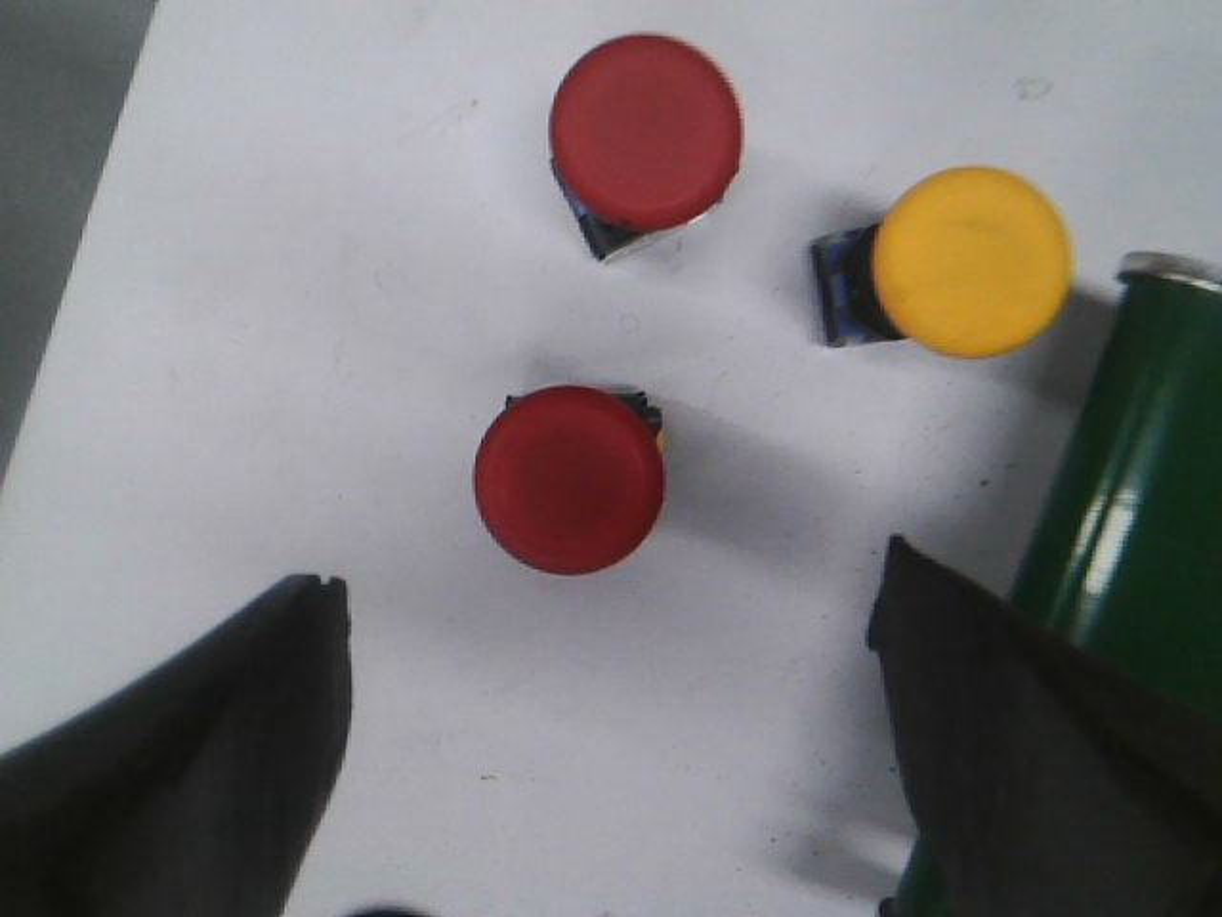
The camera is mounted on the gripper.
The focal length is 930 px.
Q1. Measure the width of the red button at x=569, y=476 from the image.
A1. 3.8 centimeters

Q2. Checking: how far is the red button at x=569, y=476 from the yellow button at x=974, y=253?
A2. 9.2 centimeters

Q3. To pick up the yellow button at x=974, y=253, how wide is it across?
A3. 3.8 centimeters

